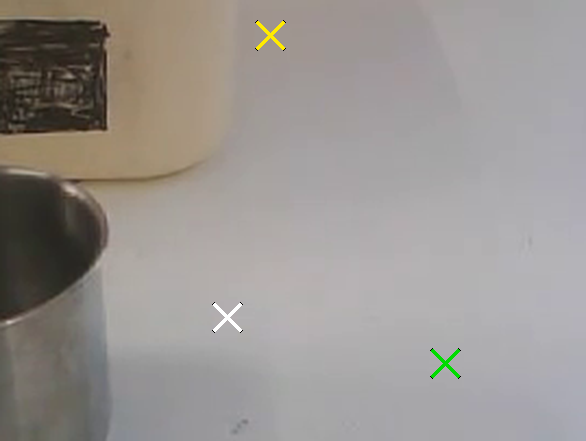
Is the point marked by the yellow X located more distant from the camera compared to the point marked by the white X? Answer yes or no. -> yes
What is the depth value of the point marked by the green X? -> 41.3 cm
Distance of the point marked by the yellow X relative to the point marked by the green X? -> 31.4 cm
